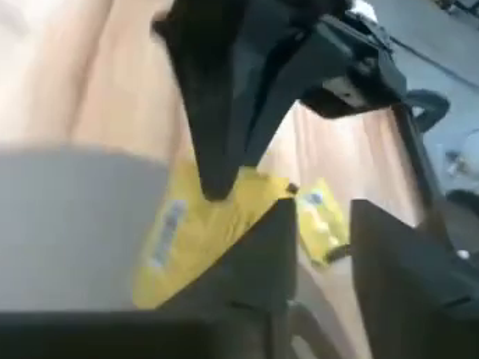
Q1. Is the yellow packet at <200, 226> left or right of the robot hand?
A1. Left.

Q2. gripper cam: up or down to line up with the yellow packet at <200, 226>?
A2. Down.

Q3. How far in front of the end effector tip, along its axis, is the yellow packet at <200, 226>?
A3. Approx. 6 cm.

